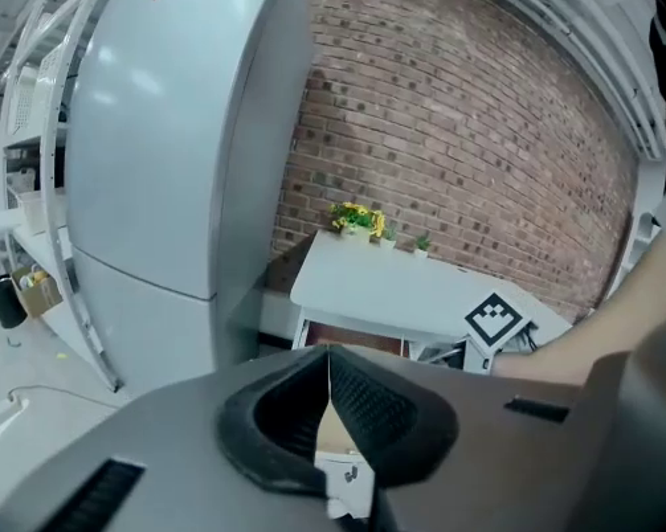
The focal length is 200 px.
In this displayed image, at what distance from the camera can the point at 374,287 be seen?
496mm

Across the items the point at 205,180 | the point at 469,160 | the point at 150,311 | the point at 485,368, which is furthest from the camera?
the point at 469,160

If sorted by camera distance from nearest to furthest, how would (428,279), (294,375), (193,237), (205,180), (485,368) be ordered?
(294,375) < (485,368) < (205,180) < (193,237) < (428,279)

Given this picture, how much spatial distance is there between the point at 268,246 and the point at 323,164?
42.4 centimetres

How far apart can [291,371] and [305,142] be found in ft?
2.890

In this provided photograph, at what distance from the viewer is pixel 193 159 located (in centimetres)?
24.5

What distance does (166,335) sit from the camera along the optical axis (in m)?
0.387

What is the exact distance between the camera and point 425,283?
617 millimetres

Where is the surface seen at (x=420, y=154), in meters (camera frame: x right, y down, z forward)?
(0.391, -0.487, 0.767)

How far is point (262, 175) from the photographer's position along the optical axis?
49.4 cm

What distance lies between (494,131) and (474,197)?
359 millimetres

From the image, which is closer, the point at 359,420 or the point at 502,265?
the point at 359,420

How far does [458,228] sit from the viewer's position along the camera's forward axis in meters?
0.898

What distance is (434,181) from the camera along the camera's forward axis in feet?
2.670

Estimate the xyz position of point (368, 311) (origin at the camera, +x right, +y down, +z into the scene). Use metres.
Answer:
(0.070, 0.090, 0.387)

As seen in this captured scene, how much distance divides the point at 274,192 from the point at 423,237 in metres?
0.662

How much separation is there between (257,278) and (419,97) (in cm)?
103.7

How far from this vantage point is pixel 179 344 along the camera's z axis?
0.398 m

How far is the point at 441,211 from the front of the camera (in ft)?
2.838

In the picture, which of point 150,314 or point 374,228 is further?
point 374,228

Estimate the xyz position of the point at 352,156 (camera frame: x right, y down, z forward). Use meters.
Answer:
(0.088, -0.462, 0.774)

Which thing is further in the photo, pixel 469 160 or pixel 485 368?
pixel 469 160

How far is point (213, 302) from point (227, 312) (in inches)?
4.26
